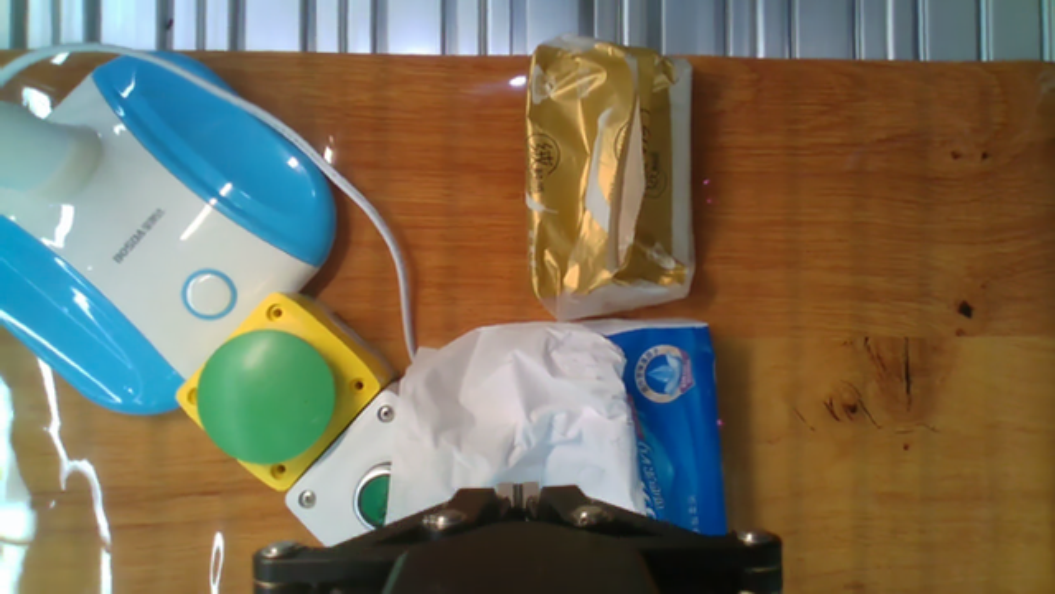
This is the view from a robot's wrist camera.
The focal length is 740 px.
<question>which is tinier in reality, the button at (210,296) or the gold packet? Answer in JSON.</question>
<answer>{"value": "button"}</answer>
<question>Taking the gold packet as reference, does the button lie to the right or left of it in the picture? Answer in JSON.</question>
<answer>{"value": "left"}</answer>
<question>In the image, to move the button to the gold packet, is the direction down or up? Answer in JSON.</question>
<answer>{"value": "up"}</answer>
